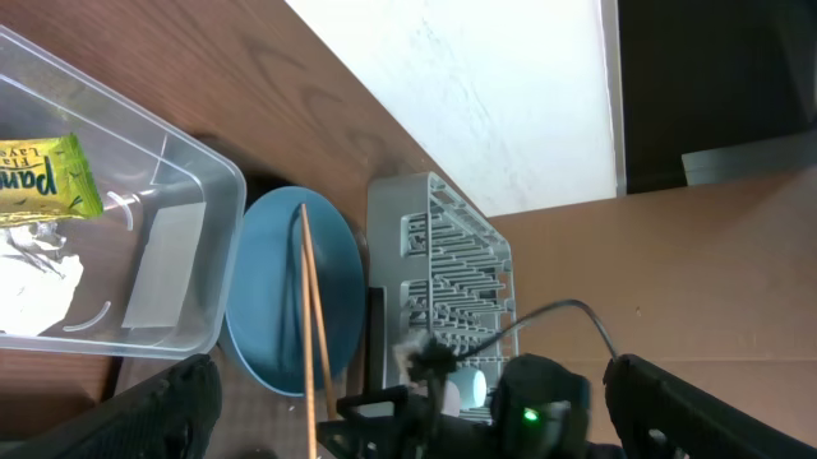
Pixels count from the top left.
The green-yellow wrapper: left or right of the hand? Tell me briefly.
Left, as far as I can tell.
